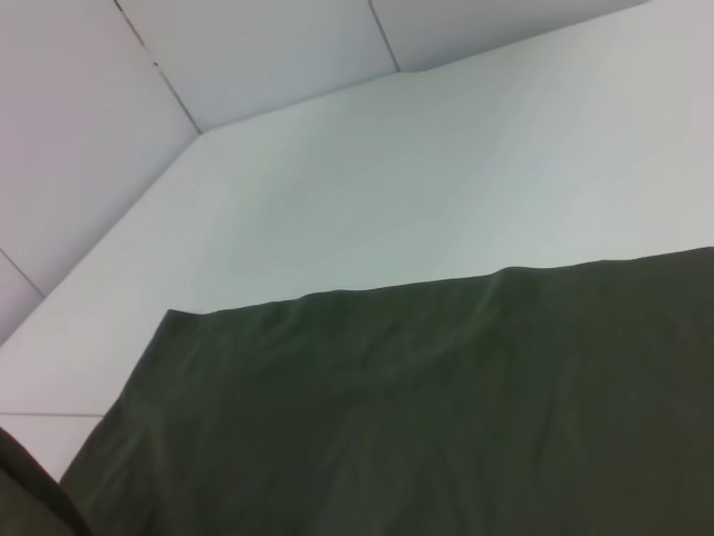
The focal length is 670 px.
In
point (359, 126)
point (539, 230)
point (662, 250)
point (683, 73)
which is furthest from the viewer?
point (359, 126)

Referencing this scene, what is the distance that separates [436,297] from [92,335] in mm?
431

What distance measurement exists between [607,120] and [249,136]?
586 millimetres

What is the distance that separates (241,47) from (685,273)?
2.603 ft

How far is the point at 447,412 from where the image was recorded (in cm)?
43.2

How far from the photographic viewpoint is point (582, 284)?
0.468 metres

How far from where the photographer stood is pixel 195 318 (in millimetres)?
666

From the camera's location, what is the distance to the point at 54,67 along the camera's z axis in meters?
0.981

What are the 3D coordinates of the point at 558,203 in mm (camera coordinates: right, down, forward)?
(160, -55, 555)

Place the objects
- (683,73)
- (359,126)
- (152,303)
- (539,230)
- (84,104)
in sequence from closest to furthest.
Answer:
(539,230) → (683,73) → (152,303) → (359,126) → (84,104)

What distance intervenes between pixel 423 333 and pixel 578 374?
124 mm

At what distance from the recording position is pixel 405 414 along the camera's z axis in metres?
0.445

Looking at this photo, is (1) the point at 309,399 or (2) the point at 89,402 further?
(2) the point at 89,402

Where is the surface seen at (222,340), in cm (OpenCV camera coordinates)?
(-12.8, 6.3, 61.6)

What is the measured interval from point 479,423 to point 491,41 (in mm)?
612

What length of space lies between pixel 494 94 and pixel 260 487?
1.700ft

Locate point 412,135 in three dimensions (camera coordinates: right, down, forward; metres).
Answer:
(0.057, -0.157, 0.784)

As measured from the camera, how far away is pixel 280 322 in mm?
599

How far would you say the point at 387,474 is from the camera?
41.4cm

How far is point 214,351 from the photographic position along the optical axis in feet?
1.988

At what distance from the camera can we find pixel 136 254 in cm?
88.5

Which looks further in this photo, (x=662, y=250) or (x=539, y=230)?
(x=539, y=230)
